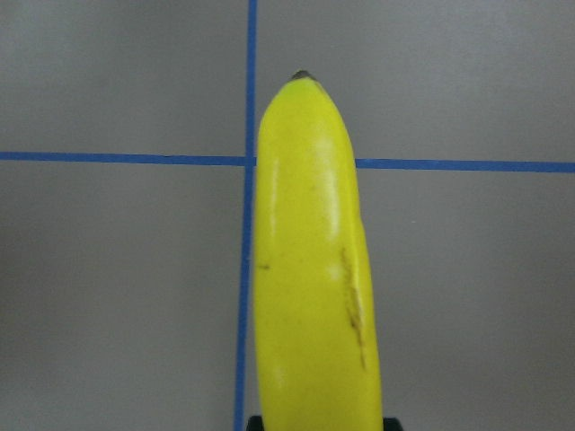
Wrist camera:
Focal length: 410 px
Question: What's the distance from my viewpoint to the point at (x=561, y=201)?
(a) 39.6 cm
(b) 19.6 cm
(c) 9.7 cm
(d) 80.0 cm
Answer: a

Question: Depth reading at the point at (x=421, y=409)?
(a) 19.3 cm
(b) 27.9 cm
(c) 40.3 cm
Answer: c

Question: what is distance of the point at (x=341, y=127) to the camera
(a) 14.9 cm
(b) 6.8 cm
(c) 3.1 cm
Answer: a

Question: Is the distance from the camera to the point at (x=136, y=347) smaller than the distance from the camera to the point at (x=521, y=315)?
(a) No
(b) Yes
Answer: a

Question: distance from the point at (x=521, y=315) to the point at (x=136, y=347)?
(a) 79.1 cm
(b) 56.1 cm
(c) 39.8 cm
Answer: c

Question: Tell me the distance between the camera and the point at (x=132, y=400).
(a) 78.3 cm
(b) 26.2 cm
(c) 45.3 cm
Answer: c

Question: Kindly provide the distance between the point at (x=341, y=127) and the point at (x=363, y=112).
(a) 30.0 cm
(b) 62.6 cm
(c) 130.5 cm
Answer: a

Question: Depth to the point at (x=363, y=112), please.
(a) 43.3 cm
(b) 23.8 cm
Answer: a

